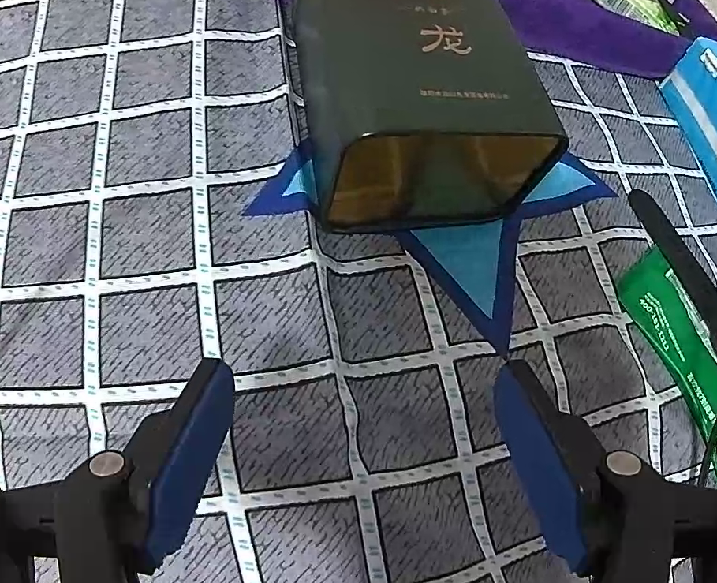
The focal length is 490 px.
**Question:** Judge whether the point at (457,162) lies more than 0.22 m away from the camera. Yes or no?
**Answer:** no

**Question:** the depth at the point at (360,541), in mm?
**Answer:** 139 mm

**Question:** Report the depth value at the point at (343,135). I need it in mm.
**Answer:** 132 mm

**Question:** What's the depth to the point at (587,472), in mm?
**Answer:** 76 mm

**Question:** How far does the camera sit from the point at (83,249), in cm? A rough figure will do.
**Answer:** 16 cm

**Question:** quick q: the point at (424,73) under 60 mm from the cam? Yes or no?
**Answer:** no

